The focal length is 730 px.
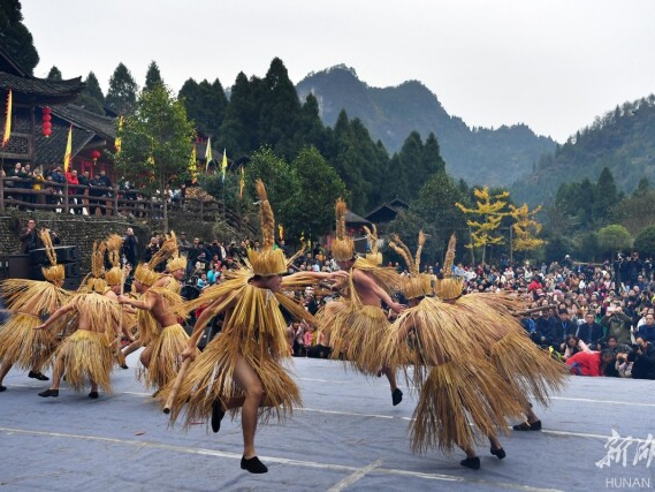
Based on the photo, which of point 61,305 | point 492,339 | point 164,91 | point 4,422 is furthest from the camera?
point 164,91

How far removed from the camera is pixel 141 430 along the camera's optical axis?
22.1ft

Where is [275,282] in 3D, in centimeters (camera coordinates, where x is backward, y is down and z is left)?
(-535, 27, 38)

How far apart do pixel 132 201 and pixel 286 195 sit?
762 centimetres

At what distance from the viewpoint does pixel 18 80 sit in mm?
22992

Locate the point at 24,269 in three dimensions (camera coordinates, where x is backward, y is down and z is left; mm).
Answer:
(-14132, 446, 5867)

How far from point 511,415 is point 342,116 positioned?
1885 inches

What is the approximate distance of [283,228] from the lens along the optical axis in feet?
98.9

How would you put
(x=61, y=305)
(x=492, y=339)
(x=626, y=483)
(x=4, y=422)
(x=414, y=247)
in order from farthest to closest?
(x=414, y=247) → (x=61, y=305) → (x=4, y=422) → (x=492, y=339) → (x=626, y=483)

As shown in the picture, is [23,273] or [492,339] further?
[23,273]

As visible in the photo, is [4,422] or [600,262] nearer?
[4,422]

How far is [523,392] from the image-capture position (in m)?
6.20

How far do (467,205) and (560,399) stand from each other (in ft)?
115

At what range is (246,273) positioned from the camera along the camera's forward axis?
5514 millimetres

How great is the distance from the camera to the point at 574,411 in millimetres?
7139

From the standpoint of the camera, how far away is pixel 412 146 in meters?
53.1

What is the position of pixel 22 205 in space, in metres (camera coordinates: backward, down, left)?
(-19.26, -1.06, 8.05)

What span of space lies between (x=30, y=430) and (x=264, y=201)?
3501mm

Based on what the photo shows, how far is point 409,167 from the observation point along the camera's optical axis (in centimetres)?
5254

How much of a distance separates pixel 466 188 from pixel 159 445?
178 ft

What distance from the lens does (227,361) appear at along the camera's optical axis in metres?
5.23

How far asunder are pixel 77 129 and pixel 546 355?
98.9ft
